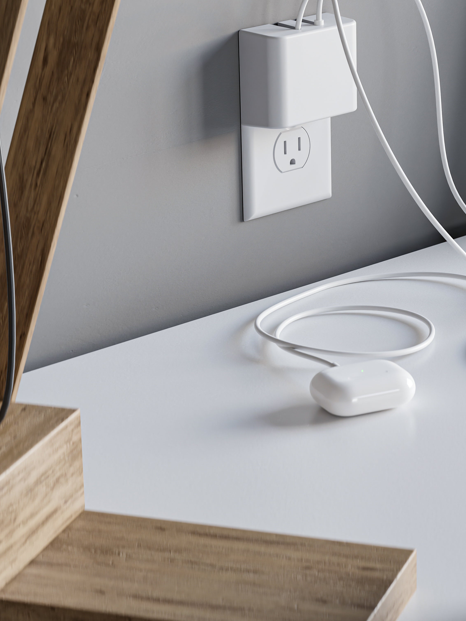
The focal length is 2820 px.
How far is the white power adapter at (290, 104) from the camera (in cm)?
159.6
